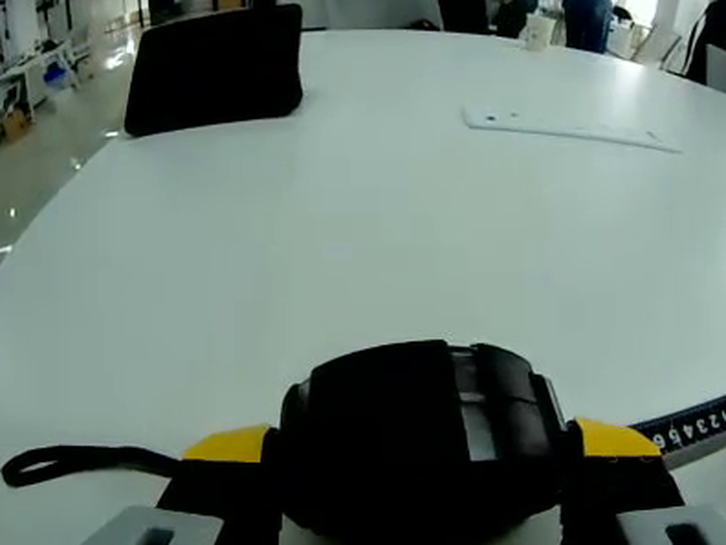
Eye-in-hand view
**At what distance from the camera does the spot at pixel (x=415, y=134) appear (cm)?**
36.6

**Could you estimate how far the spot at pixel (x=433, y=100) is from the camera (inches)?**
17.4

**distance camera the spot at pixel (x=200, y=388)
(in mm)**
178

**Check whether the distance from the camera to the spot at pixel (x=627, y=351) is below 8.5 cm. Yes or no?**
no

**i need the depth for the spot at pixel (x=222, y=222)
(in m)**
0.273

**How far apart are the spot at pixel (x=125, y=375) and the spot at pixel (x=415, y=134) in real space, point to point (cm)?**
32.5

